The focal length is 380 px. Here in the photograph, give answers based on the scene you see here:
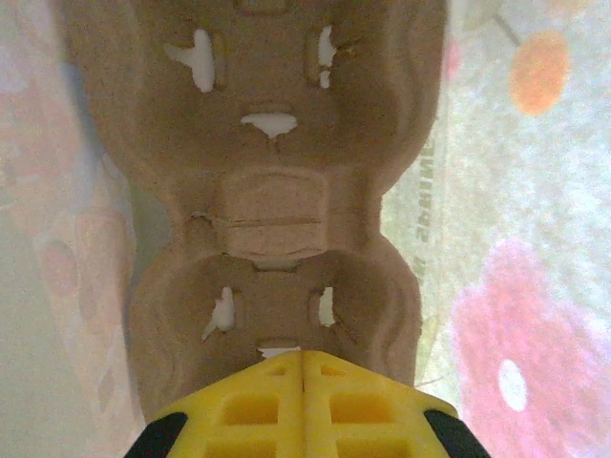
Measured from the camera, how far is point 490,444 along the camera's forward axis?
9.20 inches

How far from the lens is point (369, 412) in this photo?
71 mm

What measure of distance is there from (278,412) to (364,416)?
0.059ft

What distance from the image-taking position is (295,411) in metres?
0.063

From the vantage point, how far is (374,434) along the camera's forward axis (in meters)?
0.057

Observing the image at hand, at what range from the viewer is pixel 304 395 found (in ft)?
0.225

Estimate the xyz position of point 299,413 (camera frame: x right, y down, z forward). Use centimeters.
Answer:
(0.0, 3.1, 6.3)

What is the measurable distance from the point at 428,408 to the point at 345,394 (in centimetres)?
1.5

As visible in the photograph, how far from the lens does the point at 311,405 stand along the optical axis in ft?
0.214

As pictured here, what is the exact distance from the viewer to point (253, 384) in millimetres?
73

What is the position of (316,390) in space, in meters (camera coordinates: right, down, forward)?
(0.003, 0.030, 0.070)

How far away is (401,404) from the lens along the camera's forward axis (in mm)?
65
